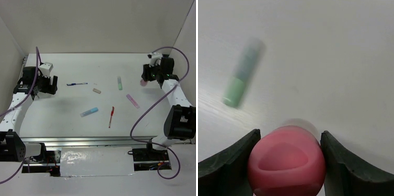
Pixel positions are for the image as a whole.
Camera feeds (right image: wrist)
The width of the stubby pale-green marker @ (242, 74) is 2.8 centimetres.
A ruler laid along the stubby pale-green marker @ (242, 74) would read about 11.7 centimetres.
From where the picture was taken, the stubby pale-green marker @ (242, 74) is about 32.6 centimetres away.
